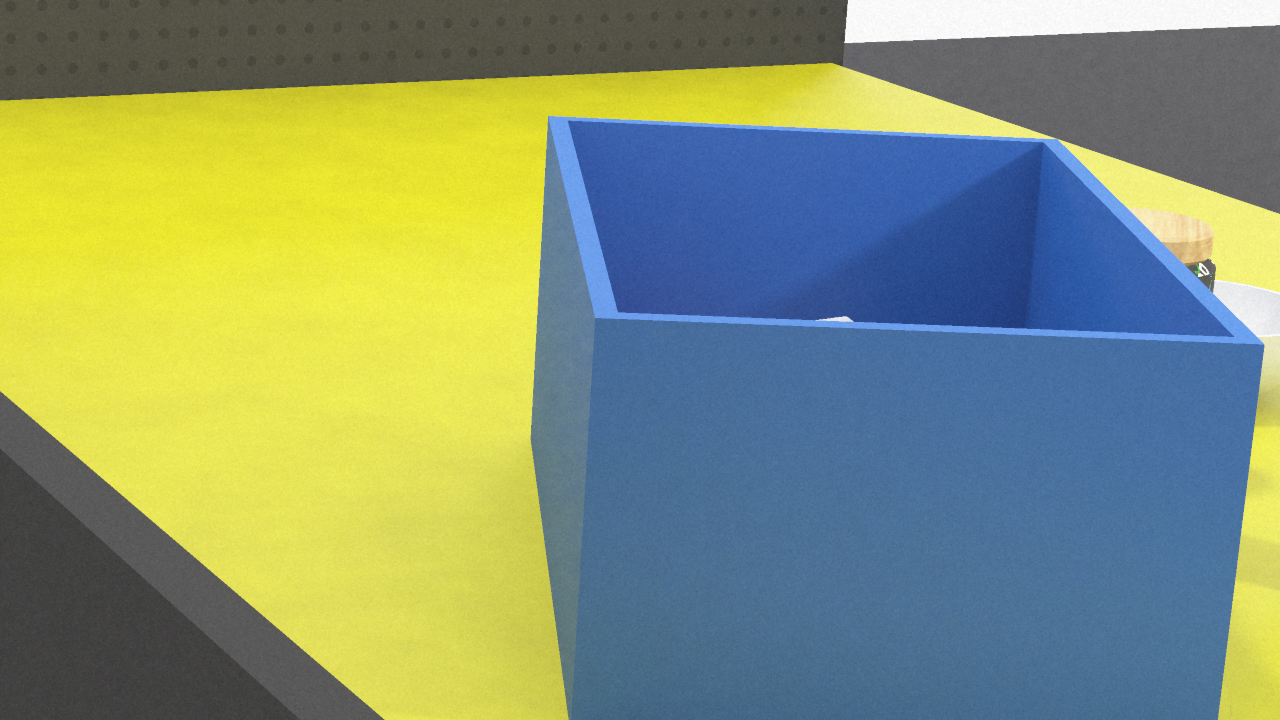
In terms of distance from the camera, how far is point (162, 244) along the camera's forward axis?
1.88 m

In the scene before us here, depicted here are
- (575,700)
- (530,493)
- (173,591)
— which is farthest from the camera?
(530,493)

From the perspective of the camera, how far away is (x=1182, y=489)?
116.6 cm

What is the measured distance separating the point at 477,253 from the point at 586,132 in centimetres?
43.1

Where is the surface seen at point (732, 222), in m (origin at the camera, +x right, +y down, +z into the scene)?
(0.047, -0.070, 1.505)

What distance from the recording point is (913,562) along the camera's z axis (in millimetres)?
1166

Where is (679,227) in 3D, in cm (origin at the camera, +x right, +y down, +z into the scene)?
(2.0, -6.7, 150.4)

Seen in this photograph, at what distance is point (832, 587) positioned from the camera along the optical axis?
116.7 cm

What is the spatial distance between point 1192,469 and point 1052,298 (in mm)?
317

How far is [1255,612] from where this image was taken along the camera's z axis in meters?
1.36

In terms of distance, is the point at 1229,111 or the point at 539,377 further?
the point at 1229,111

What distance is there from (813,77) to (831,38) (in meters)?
0.08

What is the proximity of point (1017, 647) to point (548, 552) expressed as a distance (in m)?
0.26

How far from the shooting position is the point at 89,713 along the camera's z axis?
901 mm

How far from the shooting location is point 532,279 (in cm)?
185.3

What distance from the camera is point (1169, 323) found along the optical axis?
1256mm

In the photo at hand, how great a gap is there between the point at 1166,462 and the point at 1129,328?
168 mm

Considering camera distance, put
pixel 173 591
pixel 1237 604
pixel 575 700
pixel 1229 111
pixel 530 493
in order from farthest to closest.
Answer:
pixel 1229 111, pixel 530 493, pixel 1237 604, pixel 575 700, pixel 173 591

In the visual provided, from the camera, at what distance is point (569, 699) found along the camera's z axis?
1187mm

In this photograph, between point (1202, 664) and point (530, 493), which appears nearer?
point (1202, 664)

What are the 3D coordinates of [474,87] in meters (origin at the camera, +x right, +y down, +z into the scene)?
(-0.136, -0.223, 2.440)

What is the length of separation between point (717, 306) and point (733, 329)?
1.258 feet
